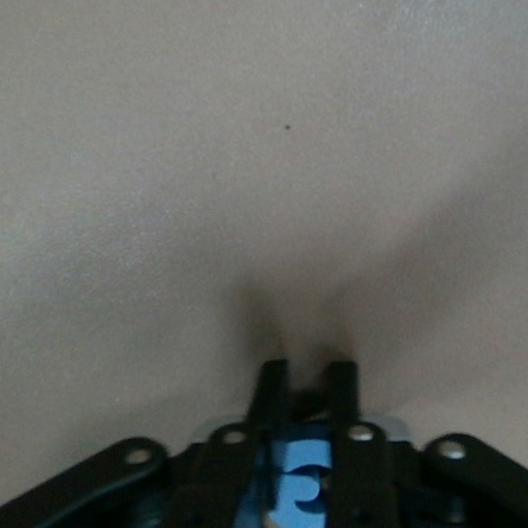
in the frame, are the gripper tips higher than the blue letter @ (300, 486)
yes
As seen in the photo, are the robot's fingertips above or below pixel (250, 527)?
above
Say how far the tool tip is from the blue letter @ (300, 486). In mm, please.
27 mm
